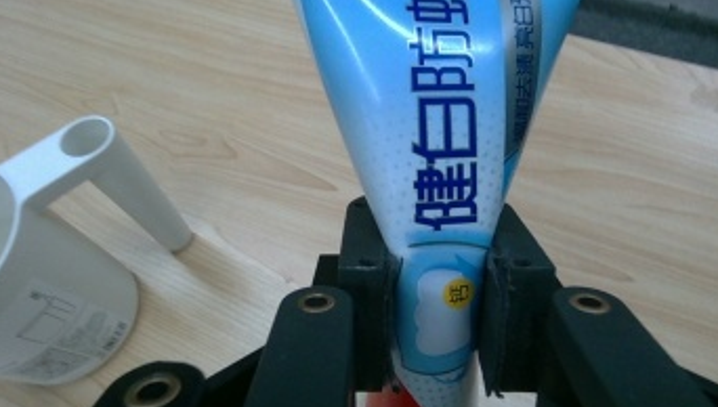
Input: Is it point column 160, row 53 or point column 490, row 246 that's farther from the camera? Answer in JSON.
Output: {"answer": "point column 160, row 53"}
Input: How far away does point column 605, row 202 sit from the point where this was shot? (in cm) Answer in JSON.
Output: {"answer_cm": 26.3}
Input: How much distance separates the camera from point column 548, row 116? (in cm) Answer in JSON.
Output: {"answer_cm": 29.8}
Input: How far is it from point column 160, row 53 over to point column 605, row 202? (in cm) Answer in JSON.
Output: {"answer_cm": 33.2}
Input: distance camera point column 328, row 47
(in cm) Answer in JSON.
Output: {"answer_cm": 7.7}
Input: Point column 507, row 301 is how far from the camera? (in cm) Answer in JSON.
Output: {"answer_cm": 7.4}
